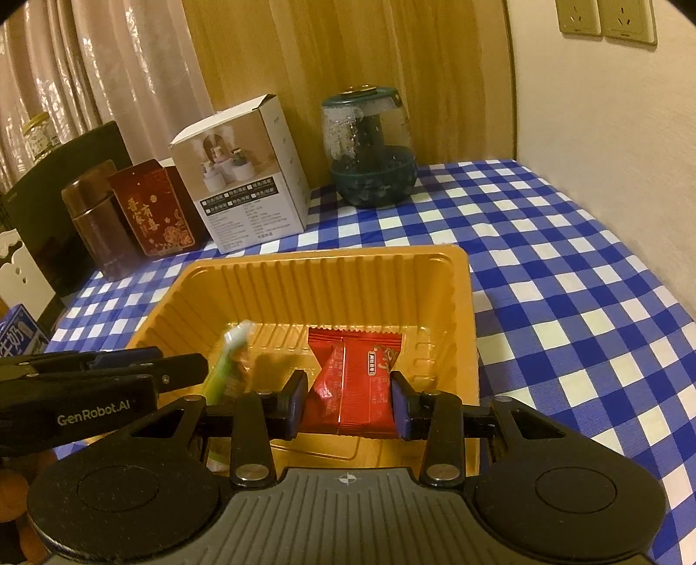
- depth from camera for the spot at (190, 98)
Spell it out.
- Forty-two inches.
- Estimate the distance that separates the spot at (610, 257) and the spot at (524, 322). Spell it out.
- Six inches.
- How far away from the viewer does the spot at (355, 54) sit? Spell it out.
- Fifteen inches.
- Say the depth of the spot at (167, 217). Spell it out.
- Seventeen inches.
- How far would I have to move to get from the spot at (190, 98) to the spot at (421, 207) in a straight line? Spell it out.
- Forty-nine inches.
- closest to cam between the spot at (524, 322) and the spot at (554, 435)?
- The spot at (554, 435).
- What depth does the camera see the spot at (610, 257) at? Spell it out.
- Eleven inches.
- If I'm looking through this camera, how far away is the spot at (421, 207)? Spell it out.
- Seventeen inches.
